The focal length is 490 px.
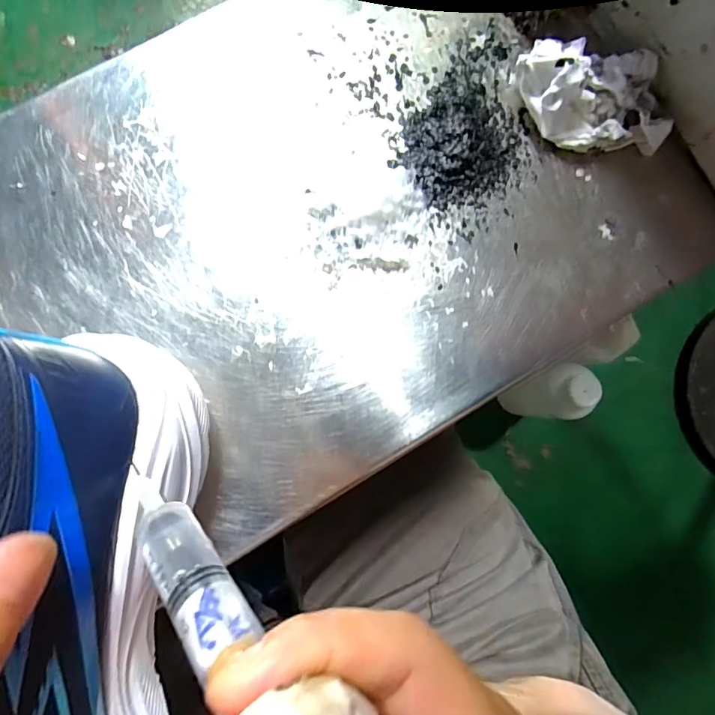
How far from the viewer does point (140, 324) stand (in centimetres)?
22.5

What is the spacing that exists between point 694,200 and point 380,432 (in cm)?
20.3

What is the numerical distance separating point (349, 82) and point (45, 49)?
16.9 cm

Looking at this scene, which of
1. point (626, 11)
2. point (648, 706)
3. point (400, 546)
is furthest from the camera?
point (648, 706)

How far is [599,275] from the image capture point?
24.6cm

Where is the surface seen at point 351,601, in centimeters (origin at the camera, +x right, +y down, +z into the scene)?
(-0.4, 19.2, 38.3)

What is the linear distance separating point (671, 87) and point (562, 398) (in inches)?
21.34

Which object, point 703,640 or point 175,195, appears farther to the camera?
point 703,640

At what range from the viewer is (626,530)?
3.335ft

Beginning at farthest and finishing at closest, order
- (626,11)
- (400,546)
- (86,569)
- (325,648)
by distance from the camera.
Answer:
(400,546) → (626,11) → (86,569) → (325,648)

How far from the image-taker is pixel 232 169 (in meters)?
0.237

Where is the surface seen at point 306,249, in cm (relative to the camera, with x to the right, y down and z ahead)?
(-2.4, -5.2, 23.4)

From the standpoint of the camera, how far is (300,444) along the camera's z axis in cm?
22.9

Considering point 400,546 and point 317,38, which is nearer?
point 317,38

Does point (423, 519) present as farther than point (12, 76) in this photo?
Yes

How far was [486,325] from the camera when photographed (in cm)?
23.9

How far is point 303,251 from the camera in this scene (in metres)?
0.234

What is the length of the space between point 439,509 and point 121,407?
0.294 metres

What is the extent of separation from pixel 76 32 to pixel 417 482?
0.376m

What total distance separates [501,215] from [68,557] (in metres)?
0.227

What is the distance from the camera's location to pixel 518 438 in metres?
0.993

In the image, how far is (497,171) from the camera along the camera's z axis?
0.245 meters

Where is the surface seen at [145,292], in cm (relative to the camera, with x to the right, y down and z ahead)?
(-9.9, -3.0, 22.7)
